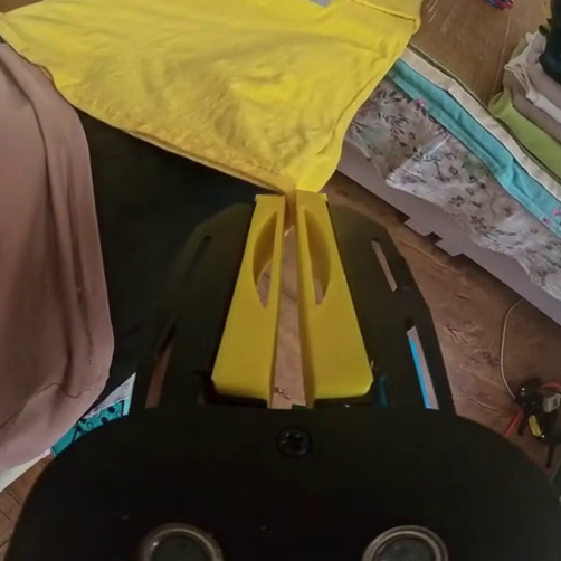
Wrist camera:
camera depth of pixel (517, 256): 79.7 cm
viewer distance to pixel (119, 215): 27.1 cm
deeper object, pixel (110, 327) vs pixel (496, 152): Pixel (496, 152)
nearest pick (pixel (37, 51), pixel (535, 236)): Pixel (37, 51)
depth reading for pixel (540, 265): 77.2 cm
